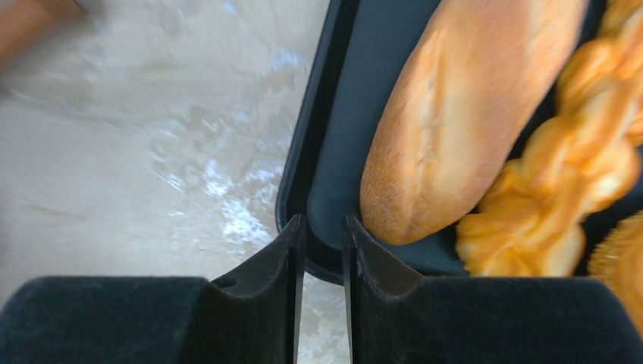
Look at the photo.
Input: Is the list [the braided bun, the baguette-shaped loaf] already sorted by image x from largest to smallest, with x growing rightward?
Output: yes
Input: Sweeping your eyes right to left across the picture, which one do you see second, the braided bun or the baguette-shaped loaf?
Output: the baguette-shaped loaf
